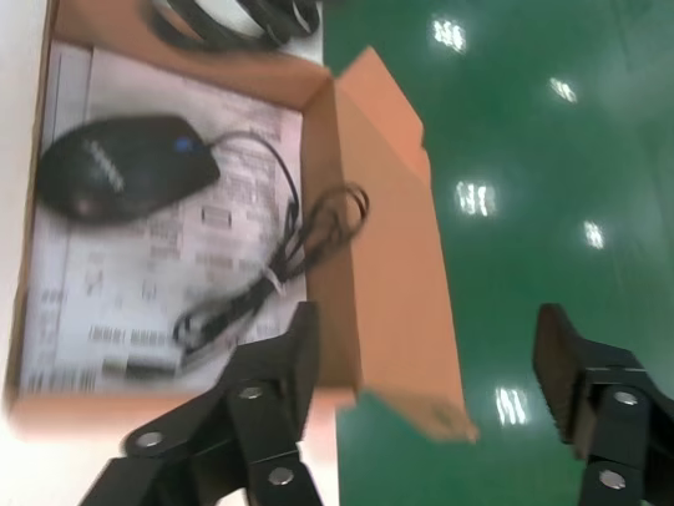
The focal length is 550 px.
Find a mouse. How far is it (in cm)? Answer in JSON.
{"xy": [130, 162], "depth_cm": 29.6}
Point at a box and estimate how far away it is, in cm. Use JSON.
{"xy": [379, 287], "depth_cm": 35.8}
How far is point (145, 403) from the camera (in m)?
0.28
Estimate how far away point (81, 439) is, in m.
0.27
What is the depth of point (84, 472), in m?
0.26
